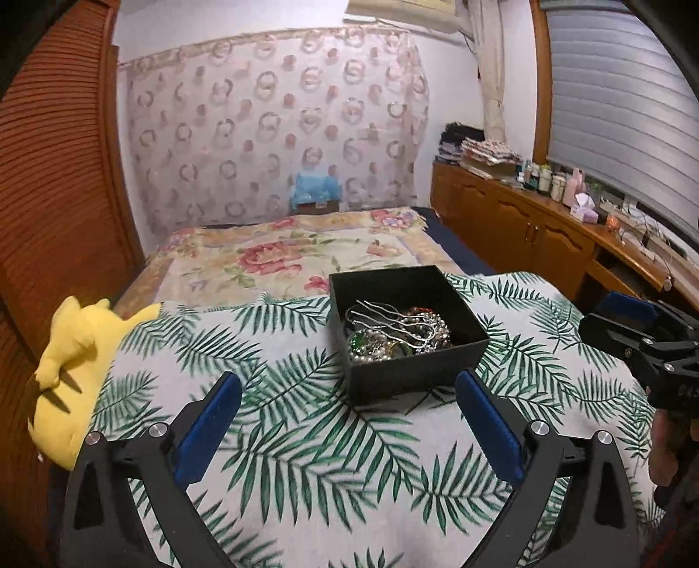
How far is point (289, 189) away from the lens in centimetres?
190.0

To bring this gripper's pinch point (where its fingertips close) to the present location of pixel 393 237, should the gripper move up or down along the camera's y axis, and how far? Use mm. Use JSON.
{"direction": "up", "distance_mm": 312}

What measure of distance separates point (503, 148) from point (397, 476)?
1.980 metres

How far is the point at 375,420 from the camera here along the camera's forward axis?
21.7cm

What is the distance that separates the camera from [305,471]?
0.177m

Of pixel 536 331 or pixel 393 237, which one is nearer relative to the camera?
pixel 536 331

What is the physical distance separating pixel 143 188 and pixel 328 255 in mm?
1733

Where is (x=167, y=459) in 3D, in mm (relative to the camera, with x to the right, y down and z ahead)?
(-51, 45, 52)

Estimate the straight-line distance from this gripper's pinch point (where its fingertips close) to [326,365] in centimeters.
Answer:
14.0

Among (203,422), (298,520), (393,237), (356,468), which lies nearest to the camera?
(203,422)

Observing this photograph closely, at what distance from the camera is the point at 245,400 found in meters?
0.228

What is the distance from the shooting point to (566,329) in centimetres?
29.3

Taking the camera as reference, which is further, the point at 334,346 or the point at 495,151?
the point at 495,151

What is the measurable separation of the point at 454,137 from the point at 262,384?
7.168 ft

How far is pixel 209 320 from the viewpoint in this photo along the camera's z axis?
0.315m

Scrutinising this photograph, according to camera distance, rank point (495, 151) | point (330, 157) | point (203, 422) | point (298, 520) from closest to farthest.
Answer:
point (203, 422), point (298, 520), point (495, 151), point (330, 157)

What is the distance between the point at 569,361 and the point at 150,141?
2.411m

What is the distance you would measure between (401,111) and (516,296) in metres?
1.942

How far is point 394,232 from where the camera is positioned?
1.259 meters

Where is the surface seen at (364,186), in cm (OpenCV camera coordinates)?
(11.7, -87.3, 198.7)

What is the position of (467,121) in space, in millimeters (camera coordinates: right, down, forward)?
(1002, -1491, 1755)

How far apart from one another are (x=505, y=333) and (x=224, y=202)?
6.713 feet

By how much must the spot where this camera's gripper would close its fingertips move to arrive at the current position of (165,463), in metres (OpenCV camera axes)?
(-0.049, 0.010, -0.082)

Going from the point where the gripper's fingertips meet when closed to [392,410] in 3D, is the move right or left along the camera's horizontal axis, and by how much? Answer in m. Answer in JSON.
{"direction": "right", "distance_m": 0.039}

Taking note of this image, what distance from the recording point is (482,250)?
64.72 inches

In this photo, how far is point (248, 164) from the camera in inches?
66.95
